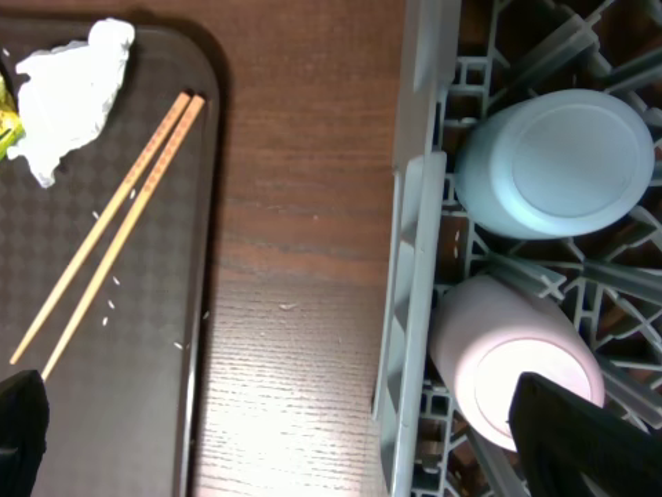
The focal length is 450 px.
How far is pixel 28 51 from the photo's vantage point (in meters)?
0.291

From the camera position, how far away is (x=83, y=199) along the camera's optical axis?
0.301 m

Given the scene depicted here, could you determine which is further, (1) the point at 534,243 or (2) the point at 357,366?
(2) the point at 357,366

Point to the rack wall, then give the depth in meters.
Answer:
[414, 290], 0.196 meters

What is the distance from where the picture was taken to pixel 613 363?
0.896 feet

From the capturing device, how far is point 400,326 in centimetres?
21.6

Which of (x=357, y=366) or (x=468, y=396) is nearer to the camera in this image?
(x=468, y=396)

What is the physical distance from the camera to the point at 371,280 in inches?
11.75

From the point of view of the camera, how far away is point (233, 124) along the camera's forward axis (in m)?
0.292

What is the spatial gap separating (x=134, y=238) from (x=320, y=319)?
5.56 inches

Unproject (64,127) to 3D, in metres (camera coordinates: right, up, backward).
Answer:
(-0.176, 0.080, -0.278)

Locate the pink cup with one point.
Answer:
(517, 366)

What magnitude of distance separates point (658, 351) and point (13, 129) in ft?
1.414

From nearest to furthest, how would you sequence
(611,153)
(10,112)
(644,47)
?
(611,153) < (644,47) < (10,112)

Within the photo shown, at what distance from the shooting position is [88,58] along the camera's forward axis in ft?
0.877

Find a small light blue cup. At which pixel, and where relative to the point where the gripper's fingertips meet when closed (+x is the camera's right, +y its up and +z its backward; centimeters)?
(559,159), offset (9.7, 6.9, -8.6)

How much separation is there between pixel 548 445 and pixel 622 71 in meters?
0.235

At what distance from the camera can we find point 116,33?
265 millimetres

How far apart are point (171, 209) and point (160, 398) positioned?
0.137 metres

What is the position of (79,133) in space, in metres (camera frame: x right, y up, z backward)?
(-0.166, 0.076, -0.279)
